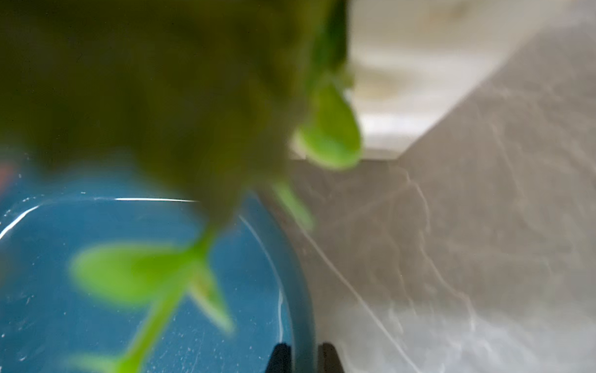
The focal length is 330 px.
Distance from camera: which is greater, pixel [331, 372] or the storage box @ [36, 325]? The storage box @ [36, 325] is the farther one.
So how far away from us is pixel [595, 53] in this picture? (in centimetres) Around 12.6 centimetres.
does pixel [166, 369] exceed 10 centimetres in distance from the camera Yes.
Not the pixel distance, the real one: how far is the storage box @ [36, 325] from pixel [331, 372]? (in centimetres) 14.8 centimetres or so.
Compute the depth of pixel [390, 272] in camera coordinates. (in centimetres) Depth: 13.8 centimetres.
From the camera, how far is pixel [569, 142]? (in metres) Pixel [569, 142] sits about 0.128 metres away.
